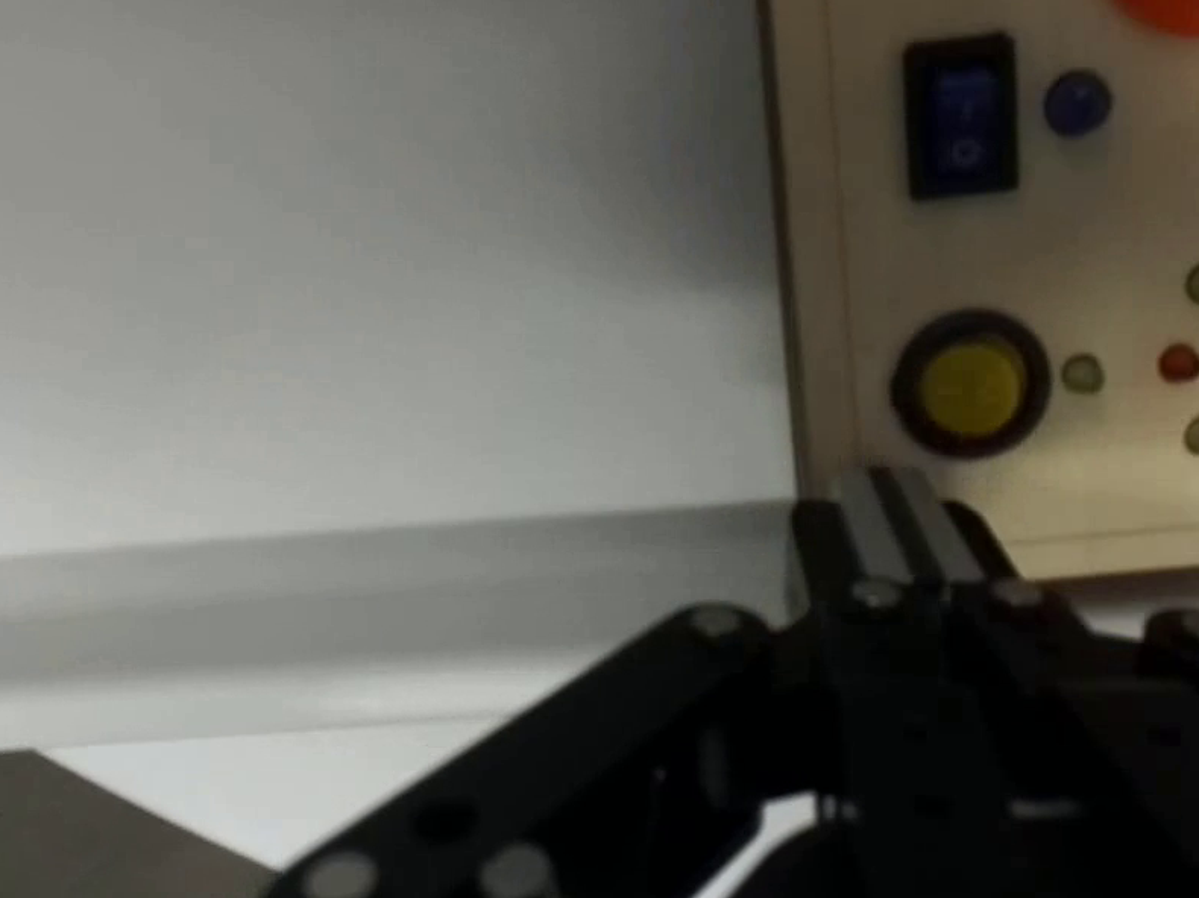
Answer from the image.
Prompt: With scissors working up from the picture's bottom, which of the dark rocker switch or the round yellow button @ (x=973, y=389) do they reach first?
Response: The round yellow button.

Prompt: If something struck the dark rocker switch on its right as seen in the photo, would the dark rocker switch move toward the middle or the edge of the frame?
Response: The middle.

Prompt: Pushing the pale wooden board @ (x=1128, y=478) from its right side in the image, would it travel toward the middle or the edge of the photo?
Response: The middle.

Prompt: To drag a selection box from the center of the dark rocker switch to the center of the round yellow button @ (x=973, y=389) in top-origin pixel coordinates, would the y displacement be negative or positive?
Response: Positive.

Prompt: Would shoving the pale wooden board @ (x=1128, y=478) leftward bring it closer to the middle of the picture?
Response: Yes.

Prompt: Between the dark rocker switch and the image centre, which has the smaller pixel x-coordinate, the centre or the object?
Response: The centre.

